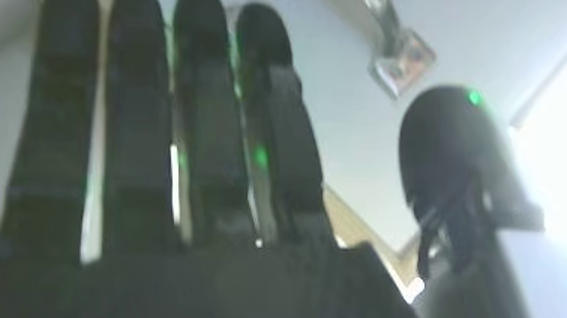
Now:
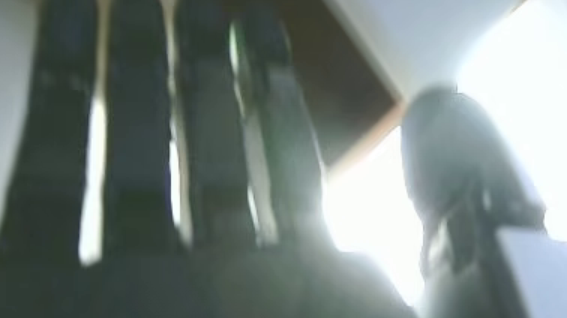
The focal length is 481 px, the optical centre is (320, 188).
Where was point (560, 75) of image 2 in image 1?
out of view
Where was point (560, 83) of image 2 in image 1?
out of view
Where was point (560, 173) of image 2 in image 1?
out of view
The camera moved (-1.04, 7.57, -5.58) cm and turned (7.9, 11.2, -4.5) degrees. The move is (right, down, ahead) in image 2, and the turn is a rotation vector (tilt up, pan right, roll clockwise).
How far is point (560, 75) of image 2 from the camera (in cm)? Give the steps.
Match in image 1: out of view, so can't triangulate
Depth by eye ≈ 62.9 cm
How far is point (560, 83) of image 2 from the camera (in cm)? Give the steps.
Match in image 1: out of view, so can't triangulate
Depth by eye ≈ 62.7 cm
